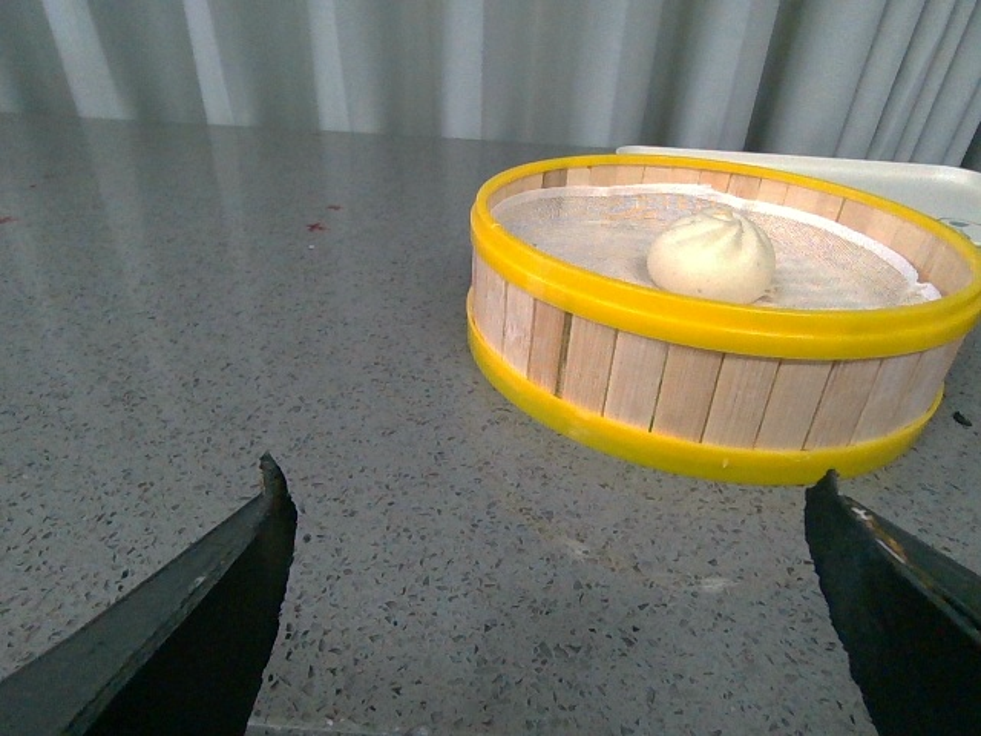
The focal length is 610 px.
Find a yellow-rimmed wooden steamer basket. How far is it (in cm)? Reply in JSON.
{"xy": [675, 384], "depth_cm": 20.8}
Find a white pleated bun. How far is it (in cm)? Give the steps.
Position in the image: (711, 256)
Endpoints: (652, 244), (775, 261)
Size in the image = sqrt((775 - 652)^2 + (261 - 244)^2) = 124 px
Physical size: about 5.5 cm
Distance from the camera = focal length * physical size / size in the image = 610 * 5.5 / 124 = 27.1 cm
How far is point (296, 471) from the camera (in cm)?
21.6
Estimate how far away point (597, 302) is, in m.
0.207
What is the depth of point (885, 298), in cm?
29.2
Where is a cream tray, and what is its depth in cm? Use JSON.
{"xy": [935, 181], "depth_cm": 64.0}
